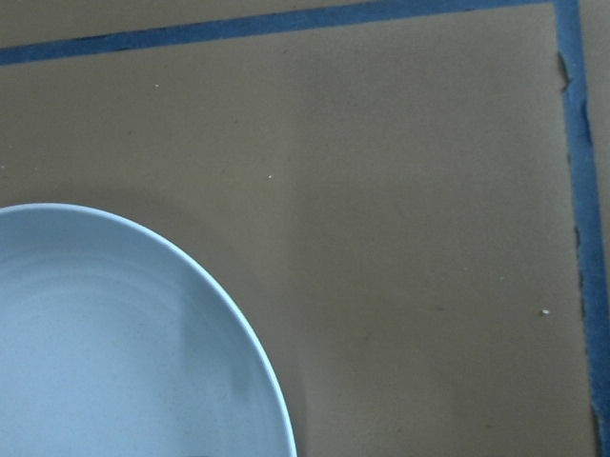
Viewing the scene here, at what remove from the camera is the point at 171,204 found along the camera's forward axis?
0.701ft

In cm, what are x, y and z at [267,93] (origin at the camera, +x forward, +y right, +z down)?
(21.1, -1.9, -6.4)

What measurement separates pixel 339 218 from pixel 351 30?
0.089 m

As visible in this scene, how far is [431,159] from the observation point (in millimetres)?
195

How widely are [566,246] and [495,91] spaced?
0.239ft

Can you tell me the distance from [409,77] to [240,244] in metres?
0.109

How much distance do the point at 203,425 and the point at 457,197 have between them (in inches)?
5.86

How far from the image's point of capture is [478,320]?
0.610ft

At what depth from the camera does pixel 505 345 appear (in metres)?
0.183

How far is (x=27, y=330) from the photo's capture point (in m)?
0.212

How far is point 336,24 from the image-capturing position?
0.684 ft

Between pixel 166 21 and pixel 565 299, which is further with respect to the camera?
pixel 166 21

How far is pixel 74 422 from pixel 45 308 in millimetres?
55

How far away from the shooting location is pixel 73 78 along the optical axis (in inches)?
9.04

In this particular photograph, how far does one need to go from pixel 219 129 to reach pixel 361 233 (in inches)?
3.34

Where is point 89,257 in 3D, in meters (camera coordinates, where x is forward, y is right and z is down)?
(0.204, -0.101, 0.014)

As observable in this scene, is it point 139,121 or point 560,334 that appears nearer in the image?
point 560,334

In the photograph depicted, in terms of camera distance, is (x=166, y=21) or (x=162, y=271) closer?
(x=162, y=271)

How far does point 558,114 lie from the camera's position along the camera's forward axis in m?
0.188

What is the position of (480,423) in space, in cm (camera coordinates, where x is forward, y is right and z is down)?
(18.2, 7.2, 8.1)

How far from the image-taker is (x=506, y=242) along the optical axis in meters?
0.187
